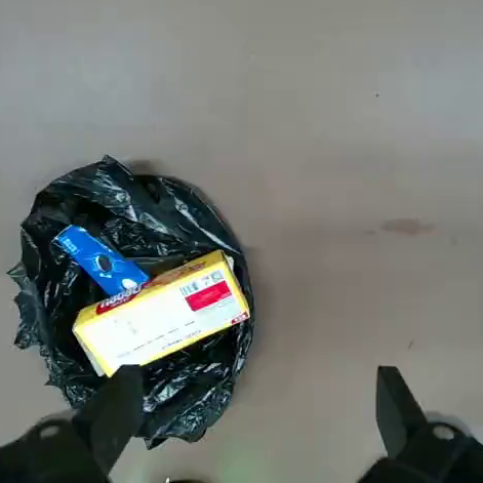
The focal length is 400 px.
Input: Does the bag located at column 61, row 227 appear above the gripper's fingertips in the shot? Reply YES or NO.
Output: YES
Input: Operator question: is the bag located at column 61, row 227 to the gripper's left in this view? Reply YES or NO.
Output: YES
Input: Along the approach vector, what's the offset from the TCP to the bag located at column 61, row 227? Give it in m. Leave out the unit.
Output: 0.337
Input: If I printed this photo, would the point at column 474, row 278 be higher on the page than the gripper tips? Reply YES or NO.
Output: YES
